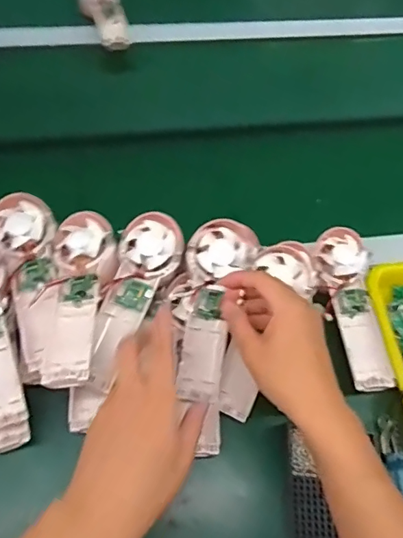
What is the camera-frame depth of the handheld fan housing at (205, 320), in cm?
47.1
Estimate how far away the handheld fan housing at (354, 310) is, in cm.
52.6
